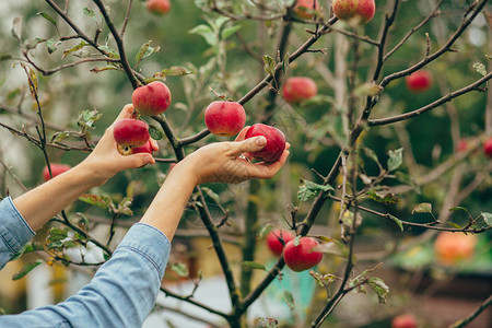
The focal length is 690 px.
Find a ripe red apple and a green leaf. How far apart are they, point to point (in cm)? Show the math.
Ripe red apple: at (224, 118), depth ≈ 112.4 cm
Green leaf: at (311, 190), depth ≈ 107.0 cm
Gap in the image plane ≈ 17.7 cm
Depth gap = 112.4 - 107.0 = 5.4 cm
Distance = sqrt(gap in the image plane^2 + depth gap^2) = sqrt(17.7^2 + 5.4^2) = 18.5 cm
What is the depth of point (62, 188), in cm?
105.5
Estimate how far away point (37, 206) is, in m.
1.059
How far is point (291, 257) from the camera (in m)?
1.188
